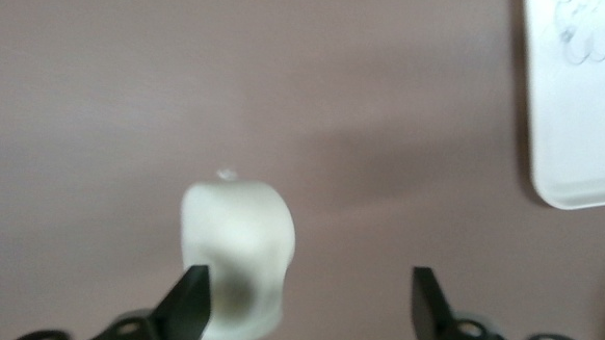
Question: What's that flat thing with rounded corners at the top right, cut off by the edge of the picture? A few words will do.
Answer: A tray or plate

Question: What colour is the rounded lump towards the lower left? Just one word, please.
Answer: White

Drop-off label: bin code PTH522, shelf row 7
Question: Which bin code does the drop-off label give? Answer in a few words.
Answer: Bin code PTH522

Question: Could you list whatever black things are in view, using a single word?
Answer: Gripper

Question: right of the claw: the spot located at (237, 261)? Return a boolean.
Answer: false

